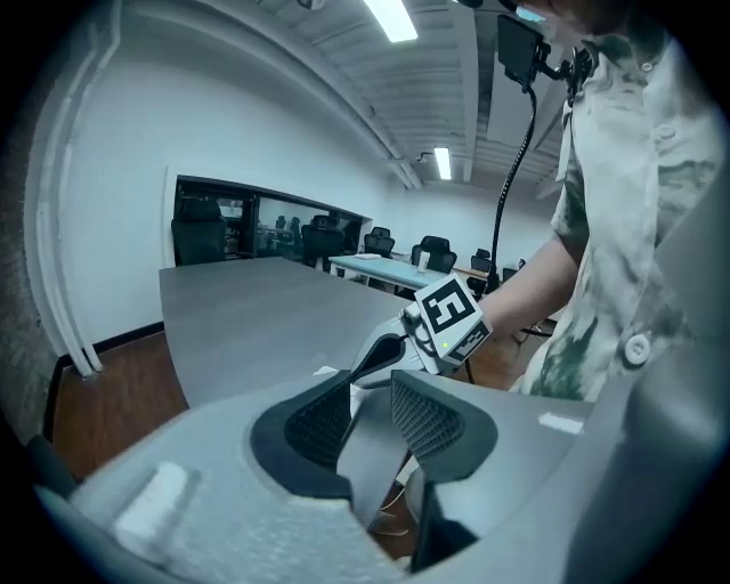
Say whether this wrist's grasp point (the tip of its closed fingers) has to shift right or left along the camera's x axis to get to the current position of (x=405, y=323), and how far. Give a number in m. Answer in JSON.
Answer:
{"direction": "right", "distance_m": 0.043}

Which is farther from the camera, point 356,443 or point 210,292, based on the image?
point 210,292

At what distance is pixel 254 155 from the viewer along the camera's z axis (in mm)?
1222

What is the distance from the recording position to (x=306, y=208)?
221.8 cm

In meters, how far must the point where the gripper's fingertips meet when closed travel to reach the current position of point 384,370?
0.109

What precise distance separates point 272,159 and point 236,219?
2.400ft

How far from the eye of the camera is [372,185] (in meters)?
3.154

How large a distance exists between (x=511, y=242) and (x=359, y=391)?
13.780 feet

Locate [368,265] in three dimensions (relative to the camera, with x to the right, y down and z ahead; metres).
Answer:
(0.016, -0.192, 1.408)

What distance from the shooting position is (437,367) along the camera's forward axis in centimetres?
17.8

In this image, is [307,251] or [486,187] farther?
[486,187]

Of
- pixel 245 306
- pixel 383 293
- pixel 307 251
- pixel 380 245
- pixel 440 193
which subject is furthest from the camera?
pixel 440 193

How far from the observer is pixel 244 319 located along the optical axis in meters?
0.392

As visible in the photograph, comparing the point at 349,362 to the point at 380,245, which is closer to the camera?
the point at 349,362

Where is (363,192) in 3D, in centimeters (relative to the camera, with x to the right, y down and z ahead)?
(-7.0, -180.0, 297.0)

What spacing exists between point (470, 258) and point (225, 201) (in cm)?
419.7

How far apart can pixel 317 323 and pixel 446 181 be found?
4224mm

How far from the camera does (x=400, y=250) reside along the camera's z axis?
158.21 inches

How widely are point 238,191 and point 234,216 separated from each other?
0.269 m

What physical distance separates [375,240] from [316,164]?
53.41 inches

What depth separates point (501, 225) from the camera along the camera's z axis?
2960mm

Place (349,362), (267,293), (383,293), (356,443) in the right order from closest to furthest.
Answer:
1. (356,443)
2. (349,362)
3. (267,293)
4. (383,293)

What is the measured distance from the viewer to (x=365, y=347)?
241mm

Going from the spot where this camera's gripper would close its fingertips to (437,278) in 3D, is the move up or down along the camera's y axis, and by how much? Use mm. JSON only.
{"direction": "up", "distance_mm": 131}

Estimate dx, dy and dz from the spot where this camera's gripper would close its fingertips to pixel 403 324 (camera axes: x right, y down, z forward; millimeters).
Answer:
(41, -4, 118)

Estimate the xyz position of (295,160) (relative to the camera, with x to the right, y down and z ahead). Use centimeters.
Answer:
(-81.4, -147.3, 162.5)

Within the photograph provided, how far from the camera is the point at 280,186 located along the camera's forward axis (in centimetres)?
159.7
